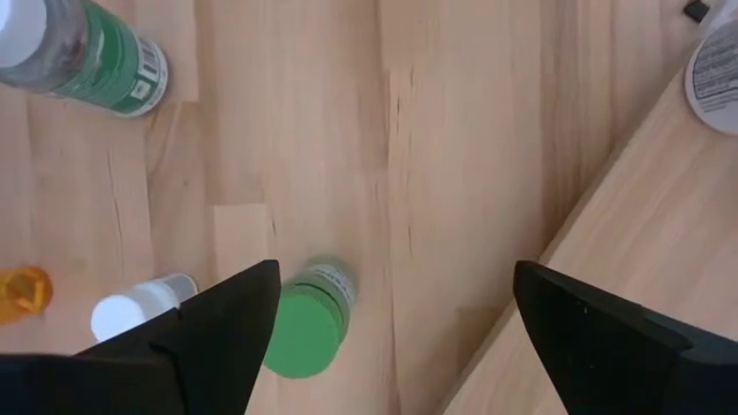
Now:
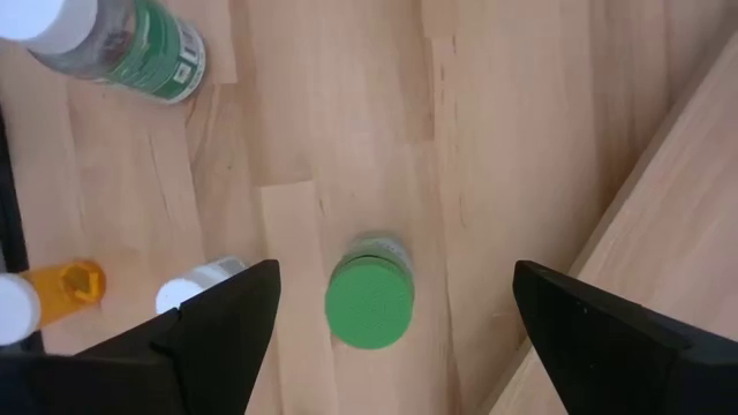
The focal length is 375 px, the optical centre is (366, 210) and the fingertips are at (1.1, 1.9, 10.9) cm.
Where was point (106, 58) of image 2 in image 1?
[56, 73]
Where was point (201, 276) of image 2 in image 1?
[142, 292]
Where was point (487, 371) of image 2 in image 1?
[427, 403]
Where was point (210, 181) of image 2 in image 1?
[164, 196]
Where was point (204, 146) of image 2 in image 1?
[162, 162]
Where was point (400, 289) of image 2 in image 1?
[329, 322]
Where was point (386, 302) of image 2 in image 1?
[313, 333]
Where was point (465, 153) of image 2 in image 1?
[416, 184]
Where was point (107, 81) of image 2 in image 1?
[57, 95]
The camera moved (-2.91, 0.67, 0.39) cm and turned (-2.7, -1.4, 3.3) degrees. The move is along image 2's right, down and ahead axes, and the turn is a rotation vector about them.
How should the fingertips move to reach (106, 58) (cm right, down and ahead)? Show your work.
Same point in image 1: (56, 73)
Lens distortion: small
Without the rotation = (56, 73) rotated by (2.7, 1.4, -3.3) degrees = (58, 74)
Disparity in x = 58 - 106 = -48 px
Pixels from centre = 58 - 366 = -308 px
Depth = (focal length * move right - pixels from centre * move ahead) / disparity = (375 * (-2.91) - (-308) * 0.39) / (-48) = (-1091.25 - (-120.12)) / (-48) = -971.13 / (-48) = 20.2 cm
Right of the camera ~ -14.2 cm
Down from the camera ~ -8.3 cm
Offset = (right, down, depth) - fingertips = (-14.2, -8.3, 20.2) - (1.1, 1.9, 10.9) = (-15.3, -10.2, 9.3) cm
If I closed now, would that point be between the fingertips? no
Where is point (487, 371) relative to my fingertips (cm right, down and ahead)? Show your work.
Same point in image 1: (427, 403)
Lens distortion: small
Without the rotation = (427, 403) rotated by (2.7, 1.4, -3.3) degrees = (445, 378)
Disparity in x = 445 - 487 = -42 px
Pixels from centre = 445 - 366 = 79 px
Depth = (focal length * move right - pixels from centre * move ahead) / disparity = (375 * (-2.91) - 79 * 0.39) / (-42) = (-1091.25 - 30.81) / (-42) = -1122.06 / (-42) = 26.7 cm
Right of the camera ~ 8.7 cm
Down from the camera ~ 11.6 cm
Offset = (right, down, depth) - fingertips = (8.7, 11.6, 26.7) - (1.1, 1.9, 10.9) = (7.6, 9.7, 15.8) cm
If I closed now, would that point be between the fingertips? no
